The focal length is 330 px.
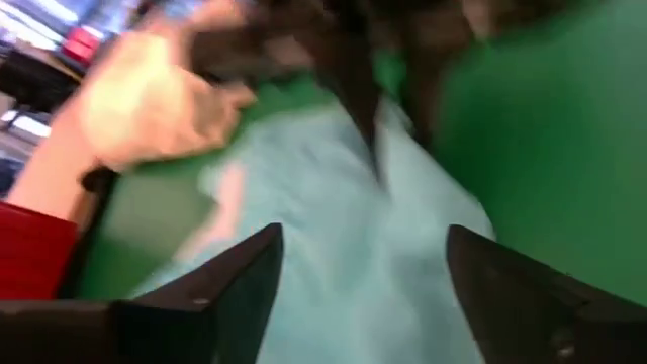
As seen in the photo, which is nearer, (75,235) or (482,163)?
(482,163)

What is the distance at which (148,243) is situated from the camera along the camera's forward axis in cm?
40.2

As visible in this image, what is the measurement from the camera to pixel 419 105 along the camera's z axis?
16.1 cm

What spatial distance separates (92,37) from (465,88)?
3130 millimetres

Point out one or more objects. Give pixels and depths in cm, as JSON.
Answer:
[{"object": "cloth", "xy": [334, 253], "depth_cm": 22.8}]

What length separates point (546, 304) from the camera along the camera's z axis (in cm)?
6.1

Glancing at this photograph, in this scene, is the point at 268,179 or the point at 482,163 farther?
the point at 268,179

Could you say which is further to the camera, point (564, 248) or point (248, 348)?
point (564, 248)

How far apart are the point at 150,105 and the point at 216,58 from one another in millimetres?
308

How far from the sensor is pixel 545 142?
0.597 ft

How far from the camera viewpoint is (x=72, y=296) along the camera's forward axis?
0.461 meters

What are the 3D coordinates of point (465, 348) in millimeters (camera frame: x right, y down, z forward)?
(68, 80, 159)

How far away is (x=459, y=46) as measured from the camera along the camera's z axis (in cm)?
14.8

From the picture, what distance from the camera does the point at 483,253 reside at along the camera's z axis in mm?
83

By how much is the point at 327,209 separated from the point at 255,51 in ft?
0.450

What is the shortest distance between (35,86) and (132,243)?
2.275 metres

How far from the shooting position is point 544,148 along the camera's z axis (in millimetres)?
181

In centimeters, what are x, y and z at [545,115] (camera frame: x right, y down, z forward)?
(12.7, -4.0, 18.8)
